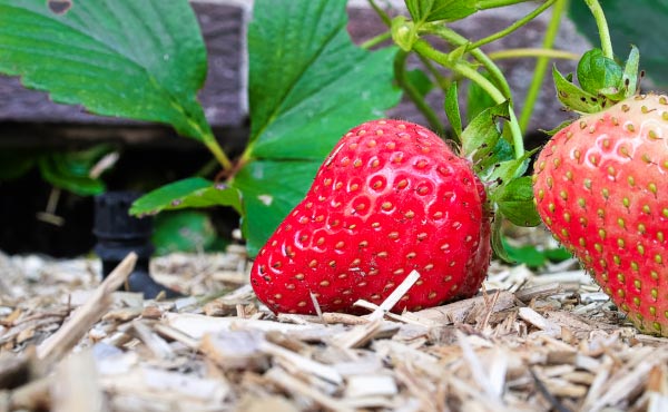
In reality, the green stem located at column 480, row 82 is 0.002 metres wide.
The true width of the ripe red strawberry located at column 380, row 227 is 0.033 metres.
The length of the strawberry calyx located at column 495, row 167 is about 0.034 metres.
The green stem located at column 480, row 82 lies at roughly 0.241 metres from the camera.
